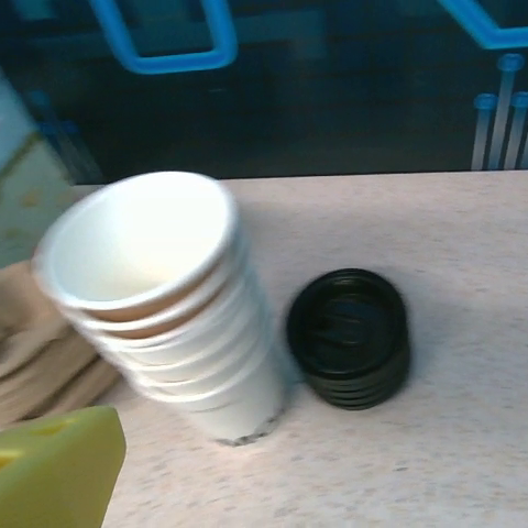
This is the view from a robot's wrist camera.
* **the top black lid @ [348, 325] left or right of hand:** right
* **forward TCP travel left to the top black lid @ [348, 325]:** 20.0 cm
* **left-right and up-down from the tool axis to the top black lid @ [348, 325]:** right by 1.4 cm, down by 10.7 cm
